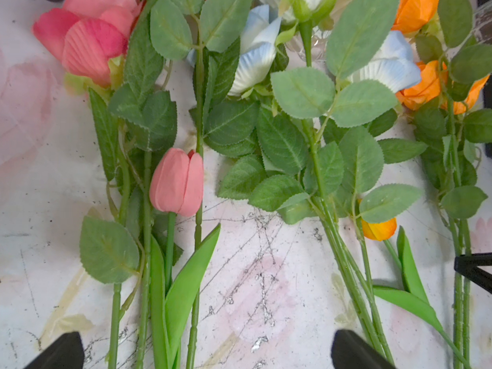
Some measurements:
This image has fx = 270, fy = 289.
How much more must the gripper move forward for its fingers to be level with the pink flowers (m)? Digits only.
=> 0.098
Determine the lateral and vertical displacement of the end effector required to align it with the pink flowers in the end effector's frame. Use m.
=> left by 0.019; up by 0.015
